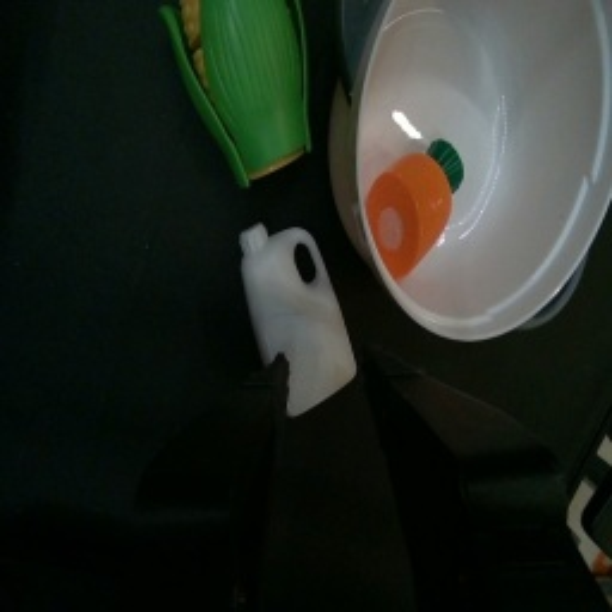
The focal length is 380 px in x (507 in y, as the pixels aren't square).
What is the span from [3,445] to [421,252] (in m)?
0.20

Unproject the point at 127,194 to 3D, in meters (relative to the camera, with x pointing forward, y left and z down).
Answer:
(0.152, 0.073, -0.035)

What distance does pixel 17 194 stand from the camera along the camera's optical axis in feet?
0.47

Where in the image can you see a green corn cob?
[252, 84]

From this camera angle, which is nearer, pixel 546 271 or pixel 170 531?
pixel 170 531

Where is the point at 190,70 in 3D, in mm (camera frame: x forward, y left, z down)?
(124, 39, -60)

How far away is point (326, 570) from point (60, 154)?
0.22 meters

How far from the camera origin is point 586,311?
0.766 feet

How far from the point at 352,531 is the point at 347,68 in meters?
0.20

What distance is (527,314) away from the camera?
0.15m

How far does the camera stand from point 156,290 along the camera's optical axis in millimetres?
165

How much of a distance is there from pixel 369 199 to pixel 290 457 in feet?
0.37

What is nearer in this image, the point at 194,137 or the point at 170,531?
the point at 170,531

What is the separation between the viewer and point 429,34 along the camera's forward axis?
6.42 inches

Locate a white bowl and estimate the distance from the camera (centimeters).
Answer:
(555, 261), 16.0 centimeters

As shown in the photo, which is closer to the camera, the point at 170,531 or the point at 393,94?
the point at 170,531

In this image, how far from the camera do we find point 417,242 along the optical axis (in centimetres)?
15.7

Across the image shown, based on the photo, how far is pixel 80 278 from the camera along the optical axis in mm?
156

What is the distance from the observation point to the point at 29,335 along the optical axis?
15.7cm

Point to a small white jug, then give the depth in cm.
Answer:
(300,319), 16.0 cm
